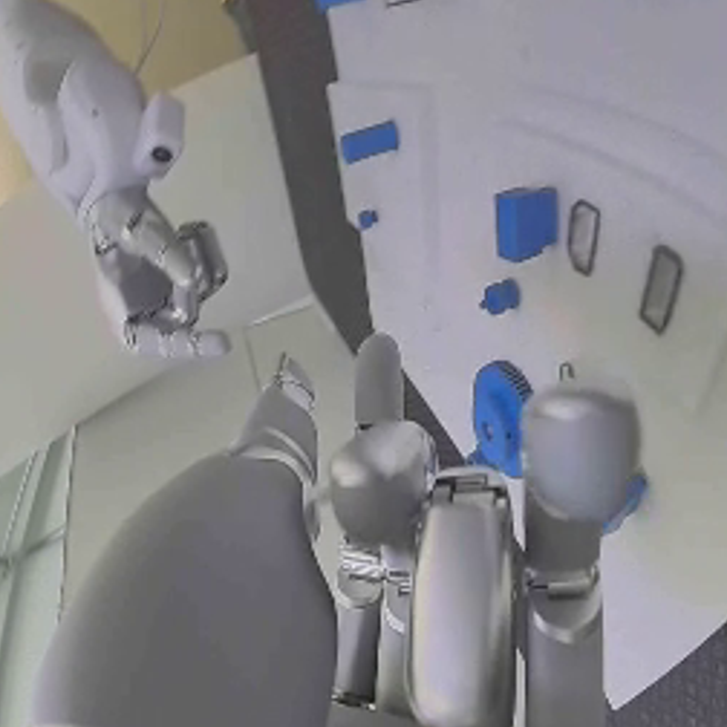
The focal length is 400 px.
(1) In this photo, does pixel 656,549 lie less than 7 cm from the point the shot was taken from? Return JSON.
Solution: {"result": false}
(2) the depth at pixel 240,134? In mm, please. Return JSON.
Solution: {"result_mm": 1296}
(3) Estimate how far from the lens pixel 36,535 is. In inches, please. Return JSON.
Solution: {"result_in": 50.5}
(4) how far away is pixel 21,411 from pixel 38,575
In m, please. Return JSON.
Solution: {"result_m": 0.580}
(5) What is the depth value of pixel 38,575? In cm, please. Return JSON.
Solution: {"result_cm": 114.0}
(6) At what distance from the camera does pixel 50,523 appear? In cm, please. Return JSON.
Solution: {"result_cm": 131.1}
